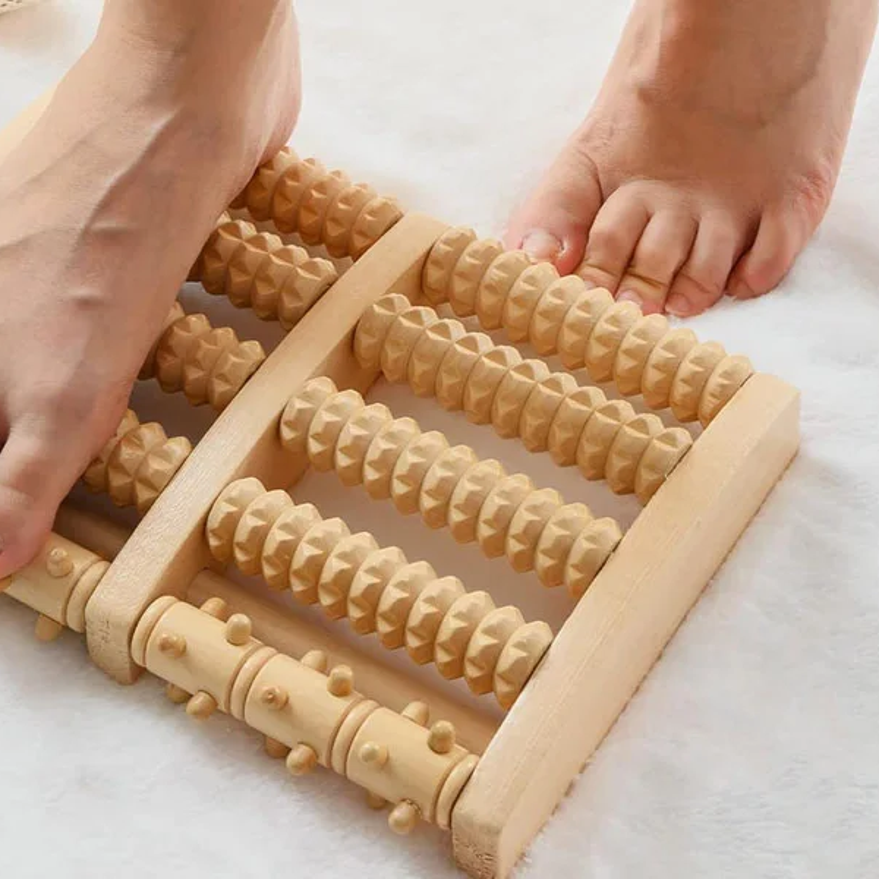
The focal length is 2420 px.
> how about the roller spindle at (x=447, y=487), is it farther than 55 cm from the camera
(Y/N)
Y
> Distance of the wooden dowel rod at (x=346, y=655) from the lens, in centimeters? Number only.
80
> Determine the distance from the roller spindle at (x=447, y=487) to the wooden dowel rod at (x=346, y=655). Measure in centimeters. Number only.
6
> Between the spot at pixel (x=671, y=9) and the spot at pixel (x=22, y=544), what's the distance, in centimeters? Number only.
32
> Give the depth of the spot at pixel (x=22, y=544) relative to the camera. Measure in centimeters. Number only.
80
